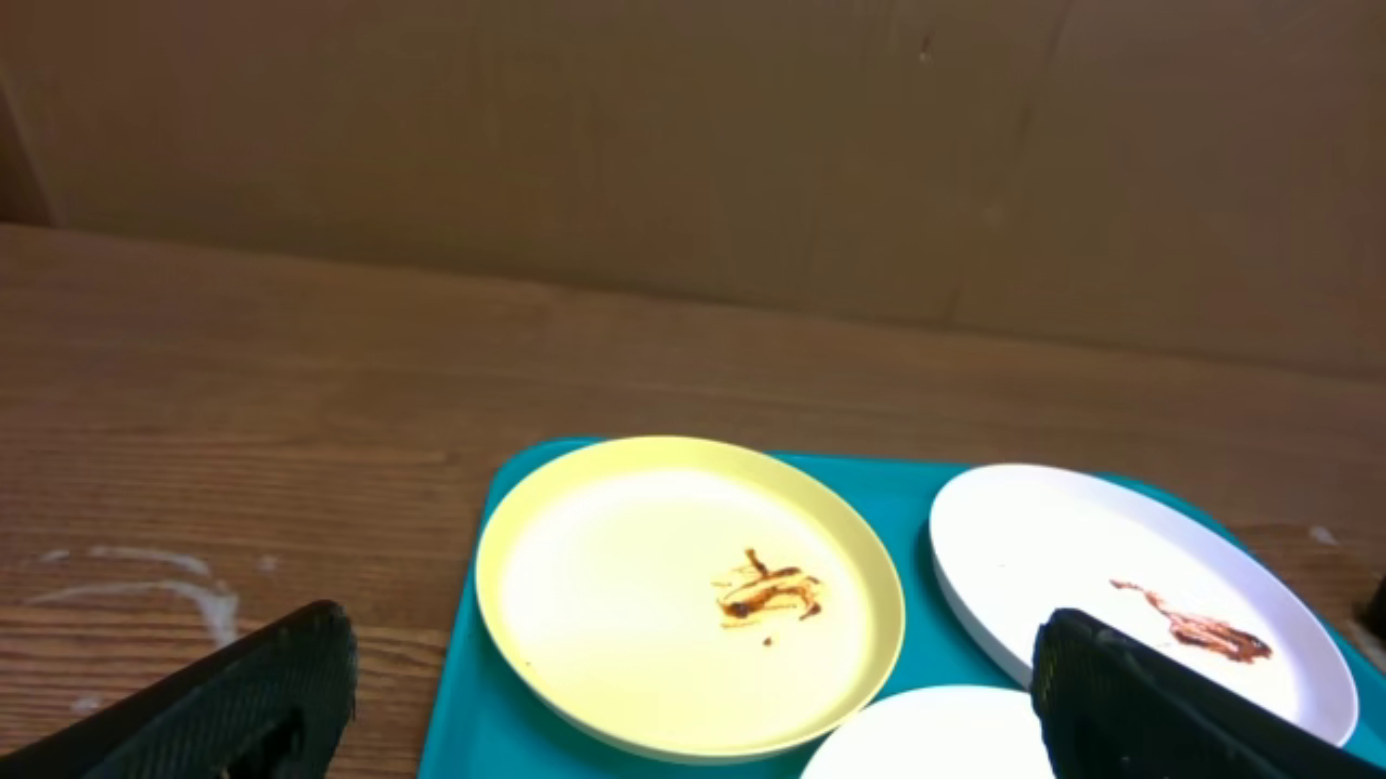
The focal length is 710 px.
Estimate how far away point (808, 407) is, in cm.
48.8
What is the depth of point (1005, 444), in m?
0.483
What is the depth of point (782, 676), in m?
0.284
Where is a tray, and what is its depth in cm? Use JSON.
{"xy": [499, 736], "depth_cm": 24.8}
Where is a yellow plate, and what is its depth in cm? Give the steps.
Pixel: (700, 680)
Opposite edges: (478, 548), (896, 652)
Size in the image = sqrt((896 - 478)^2 + (652 - 548)^2) = 431 px
Physical size: about 17.9 cm
Distance = focal length * physical size / size in the image = 710 * 17.9 / 431 = 29.5 cm
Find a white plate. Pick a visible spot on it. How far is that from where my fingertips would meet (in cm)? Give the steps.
Where the fingertips would meet: pixel (689, 640), depth: about 9.5 cm
White plate: pixel (1047, 533), depth: about 39.1 cm
Ahead = object depth - fingertip depth = 39.1 - 9.5 = 29.6 cm
Right of the fingertips: about 19.7 cm
Down from the fingertips: about 4.5 cm
Straight-line distance = sqrt(ahead^2 + right^2 + down^2) = sqrt(29.6^2 + 19.7^2 + 4.5^2) = 35.8 cm
